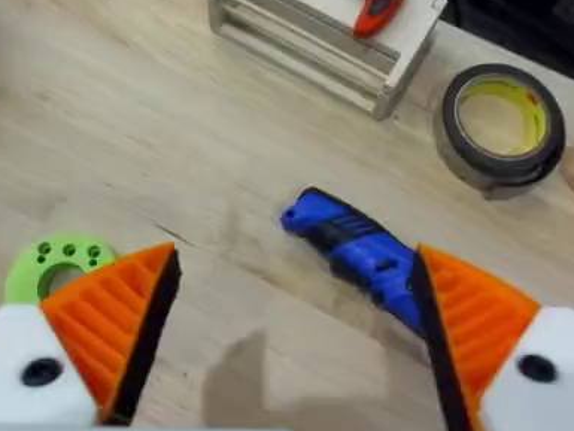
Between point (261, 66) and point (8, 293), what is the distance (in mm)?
293

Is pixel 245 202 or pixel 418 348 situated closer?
pixel 418 348

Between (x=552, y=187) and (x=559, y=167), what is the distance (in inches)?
0.83

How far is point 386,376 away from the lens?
0.425 m

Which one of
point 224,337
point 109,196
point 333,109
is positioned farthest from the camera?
point 333,109

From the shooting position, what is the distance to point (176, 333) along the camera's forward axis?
1.397ft

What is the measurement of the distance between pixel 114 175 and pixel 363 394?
0.899ft

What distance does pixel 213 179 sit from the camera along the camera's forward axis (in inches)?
18.57

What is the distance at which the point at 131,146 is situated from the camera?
477mm

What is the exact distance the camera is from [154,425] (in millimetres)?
403

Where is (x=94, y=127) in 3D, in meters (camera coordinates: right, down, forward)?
(-0.170, -0.078, 0.481)

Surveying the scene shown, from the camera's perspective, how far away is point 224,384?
1.363 ft

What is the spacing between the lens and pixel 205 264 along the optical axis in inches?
17.56

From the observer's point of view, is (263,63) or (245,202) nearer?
(245,202)

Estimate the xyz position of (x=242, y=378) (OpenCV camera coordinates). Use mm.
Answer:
(-35, 126, 418)

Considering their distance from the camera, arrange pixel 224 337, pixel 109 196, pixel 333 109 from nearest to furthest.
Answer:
1. pixel 224 337
2. pixel 109 196
3. pixel 333 109

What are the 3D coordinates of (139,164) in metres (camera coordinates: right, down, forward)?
(-0.128, -0.044, 0.472)

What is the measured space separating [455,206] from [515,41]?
1.279m

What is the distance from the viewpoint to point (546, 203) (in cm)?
48.4

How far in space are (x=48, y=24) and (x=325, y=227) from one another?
32.9 centimetres

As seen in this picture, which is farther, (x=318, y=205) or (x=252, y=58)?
(x=252, y=58)

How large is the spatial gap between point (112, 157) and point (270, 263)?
166mm

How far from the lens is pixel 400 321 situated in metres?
0.439
